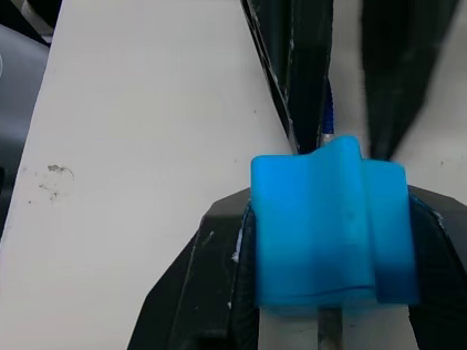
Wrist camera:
The distance from the camera to the cyan block located at 331,232 is 3.0 in.
The real-world width of the cyan block located at 331,232 is close to 1.1 in.
